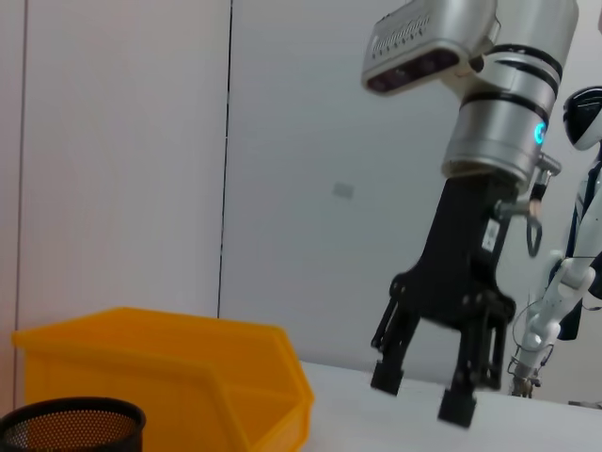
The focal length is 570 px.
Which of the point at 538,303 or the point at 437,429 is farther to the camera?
the point at 538,303

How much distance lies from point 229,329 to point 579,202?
1654 mm

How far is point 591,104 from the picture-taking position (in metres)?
1.891

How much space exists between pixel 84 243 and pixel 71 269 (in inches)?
1.25

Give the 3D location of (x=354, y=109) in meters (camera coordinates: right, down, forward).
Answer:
(0.086, -0.173, 0.833)

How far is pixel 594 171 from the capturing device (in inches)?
72.83

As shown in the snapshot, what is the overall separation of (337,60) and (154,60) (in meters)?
0.267

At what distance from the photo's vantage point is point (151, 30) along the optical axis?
0.716m

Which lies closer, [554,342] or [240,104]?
[240,104]

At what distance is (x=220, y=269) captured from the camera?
914 mm

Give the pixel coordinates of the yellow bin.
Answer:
(161, 378)

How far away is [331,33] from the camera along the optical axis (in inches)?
33.11

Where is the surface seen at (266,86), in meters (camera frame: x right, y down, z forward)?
(-0.043, -0.218, 0.879)

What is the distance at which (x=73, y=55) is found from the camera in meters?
0.593

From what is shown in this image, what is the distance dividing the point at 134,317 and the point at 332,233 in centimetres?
36.8

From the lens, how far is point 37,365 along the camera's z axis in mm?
456

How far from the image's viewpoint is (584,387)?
7.423 feet

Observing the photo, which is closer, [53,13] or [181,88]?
[53,13]
